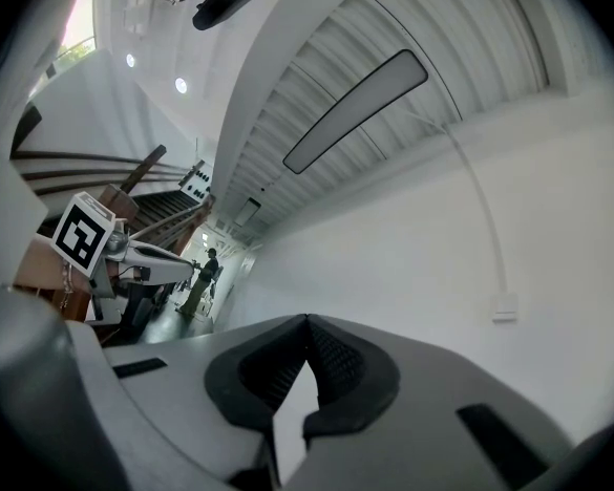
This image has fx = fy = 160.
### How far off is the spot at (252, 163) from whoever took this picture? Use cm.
Approximately 188.3 cm.

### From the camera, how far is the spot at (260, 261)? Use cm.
The spot at (260, 261) sits about 265.9 cm away.

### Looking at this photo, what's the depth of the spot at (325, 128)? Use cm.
Close to 88.4 cm.

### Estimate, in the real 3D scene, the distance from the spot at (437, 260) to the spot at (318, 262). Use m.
The distance is about 0.867 m.

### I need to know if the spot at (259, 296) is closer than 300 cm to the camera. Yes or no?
Yes.

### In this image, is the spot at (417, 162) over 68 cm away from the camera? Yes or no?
Yes.

